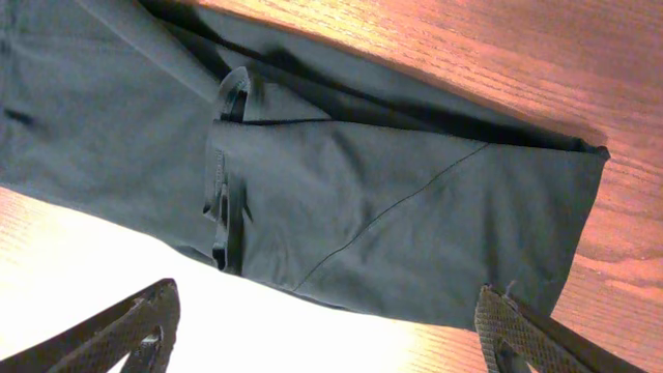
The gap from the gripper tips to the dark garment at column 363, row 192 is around 0.142 m.
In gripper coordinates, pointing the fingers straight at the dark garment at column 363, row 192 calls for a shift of 0.023 m right and 0.029 m down.
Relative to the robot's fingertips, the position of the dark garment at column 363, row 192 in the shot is higher.
